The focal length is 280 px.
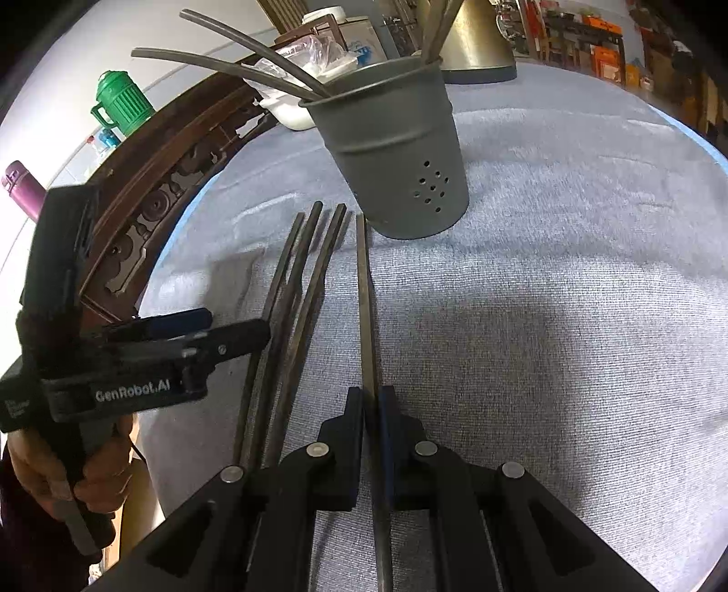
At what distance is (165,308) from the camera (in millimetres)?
255

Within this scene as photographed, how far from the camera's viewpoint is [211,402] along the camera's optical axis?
166 millimetres

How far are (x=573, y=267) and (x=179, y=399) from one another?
20.3 cm

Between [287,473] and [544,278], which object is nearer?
[287,473]

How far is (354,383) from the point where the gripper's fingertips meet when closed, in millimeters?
12

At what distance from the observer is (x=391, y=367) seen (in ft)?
0.44

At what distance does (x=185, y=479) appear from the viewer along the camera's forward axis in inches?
5.63

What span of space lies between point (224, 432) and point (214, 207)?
32.9 centimetres

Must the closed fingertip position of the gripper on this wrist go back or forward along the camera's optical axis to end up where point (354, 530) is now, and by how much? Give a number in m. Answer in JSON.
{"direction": "back", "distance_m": 0.029}

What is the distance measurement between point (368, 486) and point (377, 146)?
15.5 centimetres

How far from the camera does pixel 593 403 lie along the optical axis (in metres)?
0.09

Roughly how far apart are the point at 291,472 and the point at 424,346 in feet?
0.28

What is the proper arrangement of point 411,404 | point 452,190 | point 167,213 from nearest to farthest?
point 411,404 → point 452,190 → point 167,213

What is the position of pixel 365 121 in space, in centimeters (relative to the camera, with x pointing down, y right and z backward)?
(-8.8, -0.1, -10.1)

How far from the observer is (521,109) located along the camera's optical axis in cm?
21.3

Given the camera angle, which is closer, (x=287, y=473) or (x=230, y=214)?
(x=287, y=473)

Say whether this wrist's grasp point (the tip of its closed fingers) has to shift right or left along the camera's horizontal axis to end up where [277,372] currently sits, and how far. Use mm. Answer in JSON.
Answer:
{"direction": "left", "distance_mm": 54}

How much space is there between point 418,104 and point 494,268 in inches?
3.58

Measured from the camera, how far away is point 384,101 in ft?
0.30

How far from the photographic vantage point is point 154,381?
91 mm

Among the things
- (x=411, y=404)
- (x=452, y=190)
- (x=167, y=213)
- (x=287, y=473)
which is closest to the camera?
(x=287, y=473)

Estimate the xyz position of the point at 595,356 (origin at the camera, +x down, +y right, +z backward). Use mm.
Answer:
(16, 105, -97)

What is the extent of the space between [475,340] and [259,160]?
431 mm

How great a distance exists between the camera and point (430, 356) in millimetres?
128

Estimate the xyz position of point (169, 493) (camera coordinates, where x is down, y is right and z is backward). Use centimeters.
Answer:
(13.1, -15.2, -14.2)

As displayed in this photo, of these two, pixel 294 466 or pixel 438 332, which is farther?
pixel 438 332

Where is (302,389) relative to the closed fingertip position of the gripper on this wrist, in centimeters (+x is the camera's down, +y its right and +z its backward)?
(0.0, -3.6, -1.5)
